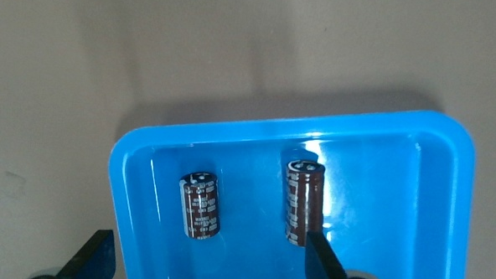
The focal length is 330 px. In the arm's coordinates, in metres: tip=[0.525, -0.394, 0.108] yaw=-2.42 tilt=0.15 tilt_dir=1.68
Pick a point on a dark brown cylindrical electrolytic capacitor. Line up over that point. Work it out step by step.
Dark brown cylindrical electrolytic capacitor: at (198, 188)
Going straight down, the gripper lands at: (229, 172)
Error right in the image ≈ -0.022 m
Error up in the image ≈ -0.004 m
Image right, in the arm's axes = (cos(yaw), sin(yaw)) = (cos(-2.42), sin(-2.42)) = (-0.751, -0.661)
Image up, in the arm's axes = (-sin(yaw), cos(yaw)) = (0.661, -0.751)
Move = error right * image right + error up * image up = -0.022 * (-0.751, -0.661) + (-0.004) * (0.661, -0.751) = (0.014, 0.018) m
Goal = tip + move = (0.525, -0.394) + (0.014, 0.018) = (0.539, -0.376) m
Distance to move = sqrt(0.014^2 + 0.018^2) = 0.023 m
Lined up before the move (within 0.02 m)? 0.023 >= 0.02, so no
